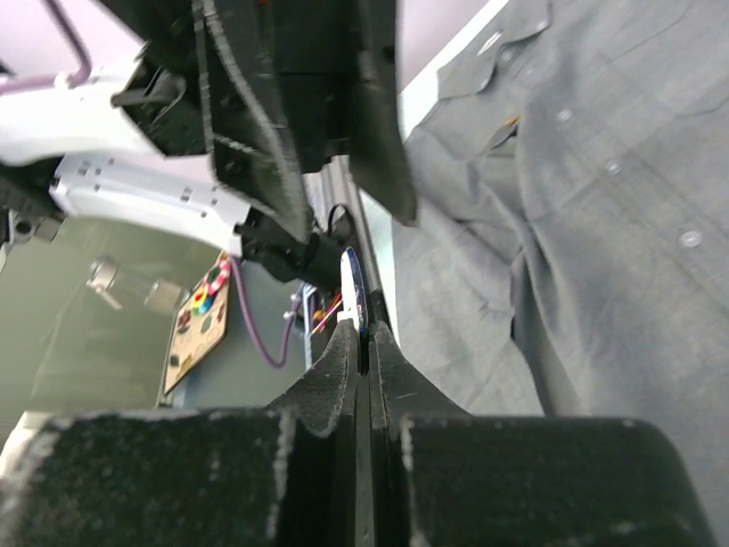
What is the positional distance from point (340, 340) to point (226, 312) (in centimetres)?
68.7

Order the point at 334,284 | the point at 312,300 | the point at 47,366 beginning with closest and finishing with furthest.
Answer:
the point at 334,284
the point at 312,300
the point at 47,366

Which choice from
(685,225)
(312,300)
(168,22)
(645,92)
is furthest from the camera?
(312,300)

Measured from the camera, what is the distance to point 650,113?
345 mm

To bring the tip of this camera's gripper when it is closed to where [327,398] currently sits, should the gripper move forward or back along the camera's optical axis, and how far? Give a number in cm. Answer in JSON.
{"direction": "back", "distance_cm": 6.8}

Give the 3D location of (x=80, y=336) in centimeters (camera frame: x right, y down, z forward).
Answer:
(-99.6, 20.6, 151.8)

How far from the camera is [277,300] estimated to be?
0.67 metres

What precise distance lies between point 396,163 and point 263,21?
79 millimetres

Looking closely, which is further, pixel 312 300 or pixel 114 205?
pixel 312 300

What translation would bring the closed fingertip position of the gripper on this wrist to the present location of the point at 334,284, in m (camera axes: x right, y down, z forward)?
(-0.041, -0.008, 0.390)

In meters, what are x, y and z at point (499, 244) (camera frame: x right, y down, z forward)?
(0.116, -0.029, 0.397)

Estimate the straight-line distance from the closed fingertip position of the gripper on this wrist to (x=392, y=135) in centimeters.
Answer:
9.0

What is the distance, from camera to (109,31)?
2.124 ft

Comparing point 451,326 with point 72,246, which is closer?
point 451,326

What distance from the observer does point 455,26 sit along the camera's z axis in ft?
2.13

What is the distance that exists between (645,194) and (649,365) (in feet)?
0.42

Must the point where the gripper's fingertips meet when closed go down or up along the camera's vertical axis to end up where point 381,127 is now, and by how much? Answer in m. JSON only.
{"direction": "up", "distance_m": 0.083}

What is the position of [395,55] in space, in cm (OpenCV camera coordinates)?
(1.2, -10.1, 20.2)

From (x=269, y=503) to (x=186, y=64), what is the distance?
0.32 meters

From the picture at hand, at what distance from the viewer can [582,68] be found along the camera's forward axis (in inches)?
16.44

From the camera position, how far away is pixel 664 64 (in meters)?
0.36

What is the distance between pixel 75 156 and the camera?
44.3 centimetres

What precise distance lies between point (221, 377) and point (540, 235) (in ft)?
1.76

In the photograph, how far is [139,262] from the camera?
1.43 m

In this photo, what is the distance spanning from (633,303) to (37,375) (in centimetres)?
173.4

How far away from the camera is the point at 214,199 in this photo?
46.0cm
